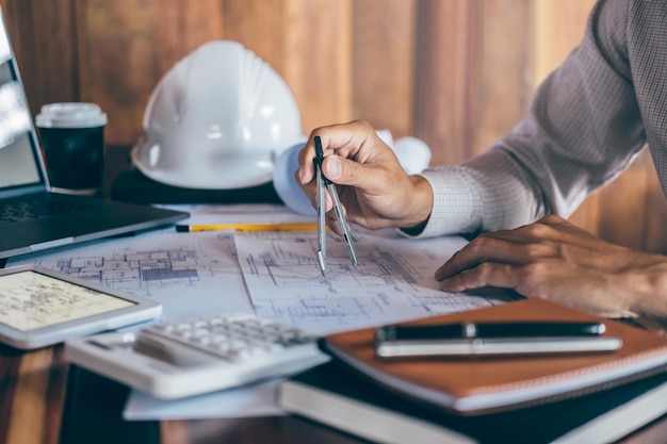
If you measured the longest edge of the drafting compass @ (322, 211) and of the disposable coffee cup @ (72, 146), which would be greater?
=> the drafting compass
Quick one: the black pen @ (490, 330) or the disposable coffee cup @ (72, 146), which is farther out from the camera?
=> the disposable coffee cup
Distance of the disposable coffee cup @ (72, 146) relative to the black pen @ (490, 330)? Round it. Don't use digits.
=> three feet
